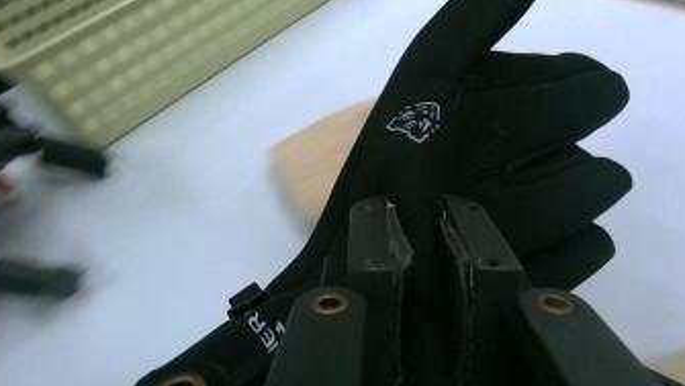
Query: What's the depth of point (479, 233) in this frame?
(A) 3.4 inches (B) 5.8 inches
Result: A
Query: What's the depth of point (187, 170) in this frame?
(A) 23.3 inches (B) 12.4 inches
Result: B
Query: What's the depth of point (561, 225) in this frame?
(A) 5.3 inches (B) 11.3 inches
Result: A
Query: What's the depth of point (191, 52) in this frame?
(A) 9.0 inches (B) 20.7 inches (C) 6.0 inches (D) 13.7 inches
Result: D
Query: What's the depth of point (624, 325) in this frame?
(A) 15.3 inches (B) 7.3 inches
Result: B
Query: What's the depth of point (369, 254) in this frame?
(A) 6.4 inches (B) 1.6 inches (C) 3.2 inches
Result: C
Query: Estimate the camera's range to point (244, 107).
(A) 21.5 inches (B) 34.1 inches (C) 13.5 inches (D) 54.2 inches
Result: C
